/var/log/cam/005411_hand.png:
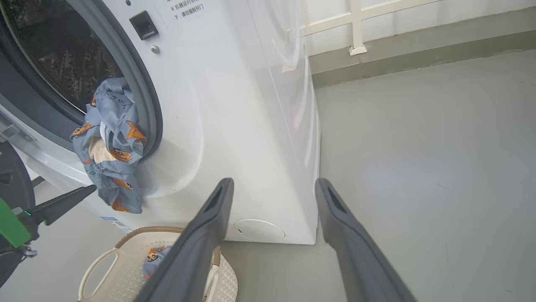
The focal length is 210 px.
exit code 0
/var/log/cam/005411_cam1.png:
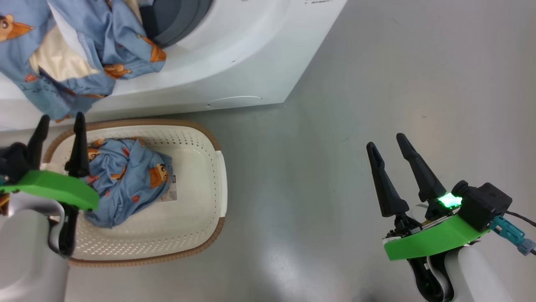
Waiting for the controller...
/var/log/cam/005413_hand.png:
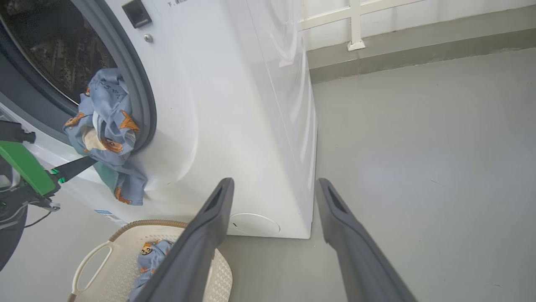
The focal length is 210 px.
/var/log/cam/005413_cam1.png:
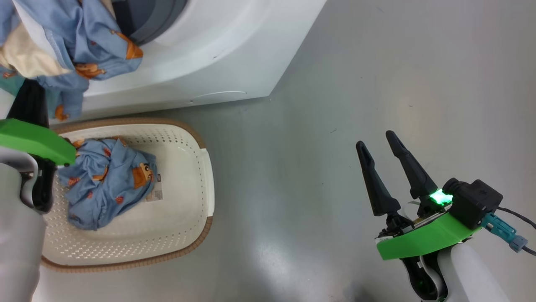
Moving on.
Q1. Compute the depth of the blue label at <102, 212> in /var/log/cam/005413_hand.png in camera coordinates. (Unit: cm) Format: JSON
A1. {"answer_cm": 51.3}

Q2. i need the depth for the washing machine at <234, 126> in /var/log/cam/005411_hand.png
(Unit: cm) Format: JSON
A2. {"answer_cm": 22.5}

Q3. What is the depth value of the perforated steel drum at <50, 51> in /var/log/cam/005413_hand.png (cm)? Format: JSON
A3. {"answer_cm": 37.1}

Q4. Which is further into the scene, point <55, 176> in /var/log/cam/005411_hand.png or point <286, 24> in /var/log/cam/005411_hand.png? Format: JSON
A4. {"answer": "point <55, 176> in /var/log/cam/005411_hand.png"}

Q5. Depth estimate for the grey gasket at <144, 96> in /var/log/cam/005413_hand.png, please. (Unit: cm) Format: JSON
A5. {"answer_cm": 24.4}

